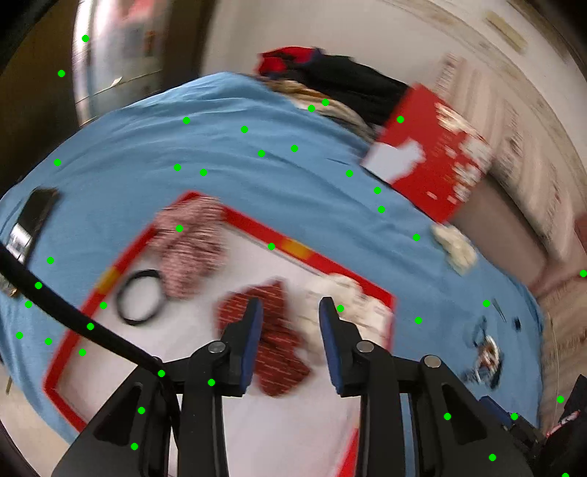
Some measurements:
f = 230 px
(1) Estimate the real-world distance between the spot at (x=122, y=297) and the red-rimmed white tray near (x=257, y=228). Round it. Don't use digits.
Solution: Fifteen centimetres
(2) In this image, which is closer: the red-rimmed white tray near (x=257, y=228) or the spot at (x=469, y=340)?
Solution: The red-rimmed white tray near (x=257, y=228)
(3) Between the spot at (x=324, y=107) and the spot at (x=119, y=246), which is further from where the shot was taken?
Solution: The spot at (x=324, y=107)
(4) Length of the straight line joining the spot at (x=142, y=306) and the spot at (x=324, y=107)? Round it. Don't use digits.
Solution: Fifty-six centimetres
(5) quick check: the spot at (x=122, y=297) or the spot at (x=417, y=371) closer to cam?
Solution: The spot at (x=417, y=371)
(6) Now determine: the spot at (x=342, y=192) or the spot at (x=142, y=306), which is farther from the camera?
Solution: The spot at (x=342, y=192)
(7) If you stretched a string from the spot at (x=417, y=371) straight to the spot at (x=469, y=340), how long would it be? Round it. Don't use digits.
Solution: Thirty-six centimetres
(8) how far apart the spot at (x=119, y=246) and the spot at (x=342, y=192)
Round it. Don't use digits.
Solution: Thirty-two centimetres
